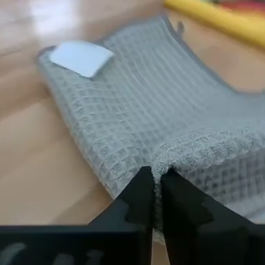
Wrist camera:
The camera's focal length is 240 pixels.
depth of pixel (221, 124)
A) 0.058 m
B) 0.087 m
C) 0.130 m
C)
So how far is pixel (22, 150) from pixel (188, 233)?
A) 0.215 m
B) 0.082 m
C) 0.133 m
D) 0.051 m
C)
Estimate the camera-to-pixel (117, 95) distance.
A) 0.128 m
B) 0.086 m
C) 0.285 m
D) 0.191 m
D)
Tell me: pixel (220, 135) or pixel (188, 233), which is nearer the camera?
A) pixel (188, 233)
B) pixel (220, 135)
A)
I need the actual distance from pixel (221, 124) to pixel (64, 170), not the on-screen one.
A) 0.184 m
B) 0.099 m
B)
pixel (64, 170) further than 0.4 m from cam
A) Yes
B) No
B)
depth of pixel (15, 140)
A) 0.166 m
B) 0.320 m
A)
